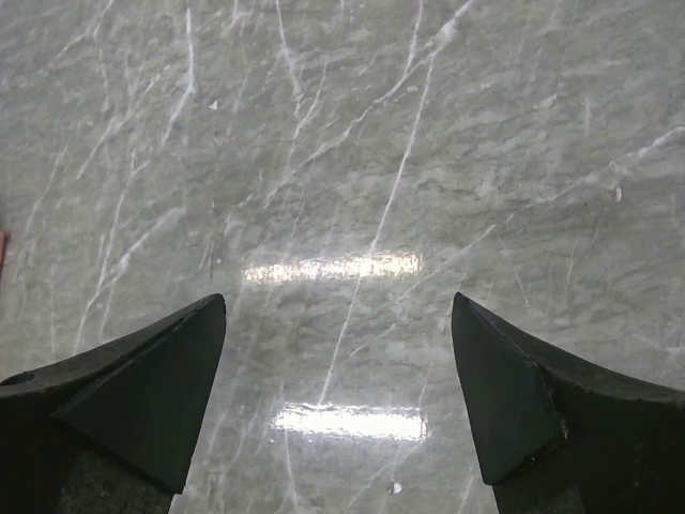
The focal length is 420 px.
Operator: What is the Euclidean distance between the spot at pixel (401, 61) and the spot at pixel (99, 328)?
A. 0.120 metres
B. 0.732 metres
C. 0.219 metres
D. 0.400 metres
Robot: D.
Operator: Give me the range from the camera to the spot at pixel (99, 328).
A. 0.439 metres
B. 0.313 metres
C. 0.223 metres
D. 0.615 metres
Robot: A.
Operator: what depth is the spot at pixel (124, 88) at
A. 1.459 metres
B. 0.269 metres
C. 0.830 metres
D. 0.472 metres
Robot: D.
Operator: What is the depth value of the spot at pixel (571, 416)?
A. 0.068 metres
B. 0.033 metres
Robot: A.
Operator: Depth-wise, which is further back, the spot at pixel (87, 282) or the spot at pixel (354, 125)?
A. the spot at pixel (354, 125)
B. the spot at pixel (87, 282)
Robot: B.
